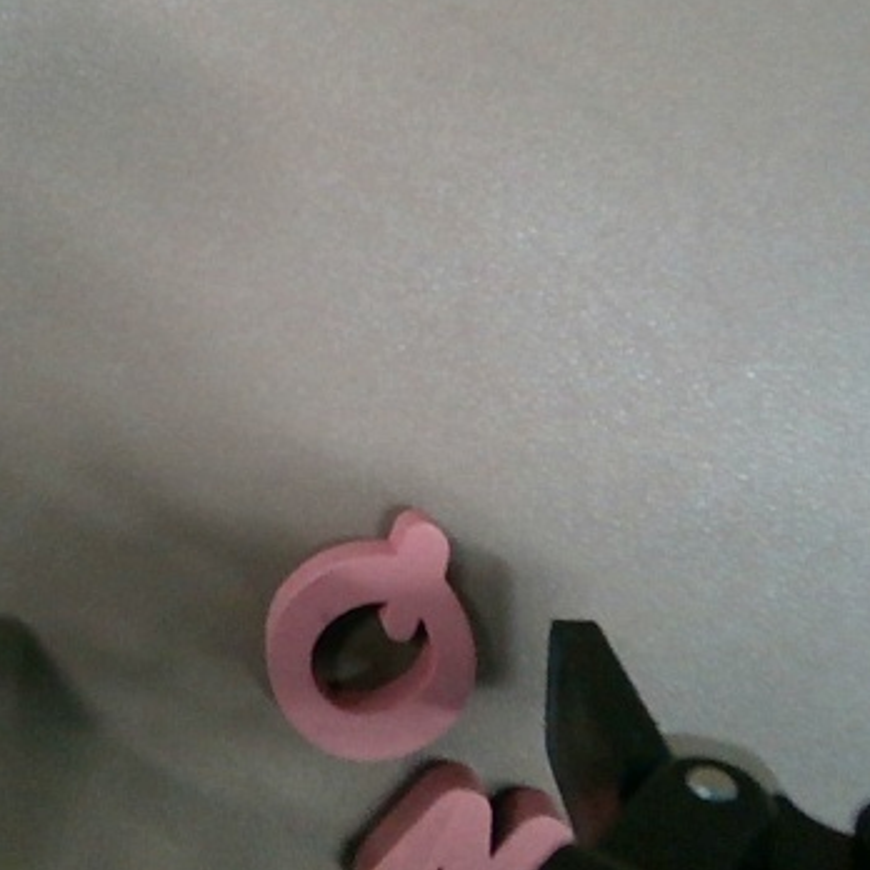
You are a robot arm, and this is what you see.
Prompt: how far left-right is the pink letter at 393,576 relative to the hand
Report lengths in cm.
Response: right by 2.1

